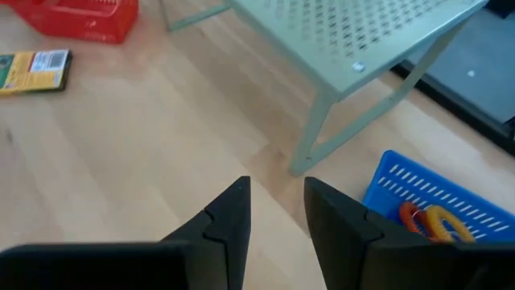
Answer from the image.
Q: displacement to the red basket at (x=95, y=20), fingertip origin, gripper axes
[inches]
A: Left by 9.1 inches, up by 3.5 inches, forward by 11.6 inches.
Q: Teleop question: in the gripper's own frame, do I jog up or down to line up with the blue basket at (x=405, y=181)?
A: Down.
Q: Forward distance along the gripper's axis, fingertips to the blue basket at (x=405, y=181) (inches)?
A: 6.1 inches.
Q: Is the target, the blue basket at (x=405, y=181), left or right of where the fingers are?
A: Right.
